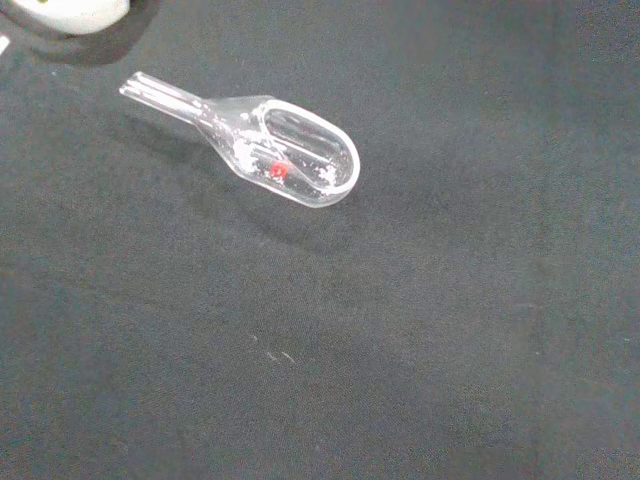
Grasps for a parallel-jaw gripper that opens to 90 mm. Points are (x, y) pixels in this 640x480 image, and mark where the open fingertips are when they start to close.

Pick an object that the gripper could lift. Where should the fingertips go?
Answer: [[212, 185], [266, 93]]

